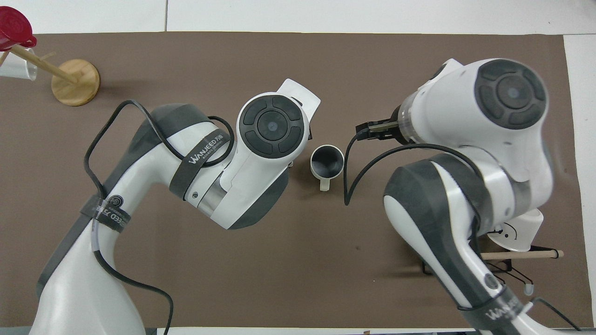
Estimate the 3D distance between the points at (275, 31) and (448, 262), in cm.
78.6
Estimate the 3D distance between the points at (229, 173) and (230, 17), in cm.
71.4
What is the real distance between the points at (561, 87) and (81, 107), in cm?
132.5
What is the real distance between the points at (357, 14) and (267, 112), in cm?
72.1
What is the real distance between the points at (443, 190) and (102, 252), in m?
0.353
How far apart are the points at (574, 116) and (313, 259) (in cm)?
80.9
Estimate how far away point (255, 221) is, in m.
0.388
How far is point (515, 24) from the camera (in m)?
0.907
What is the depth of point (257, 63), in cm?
88.8
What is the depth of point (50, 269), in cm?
30.4
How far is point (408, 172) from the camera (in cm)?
34.5
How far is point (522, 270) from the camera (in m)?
0.822
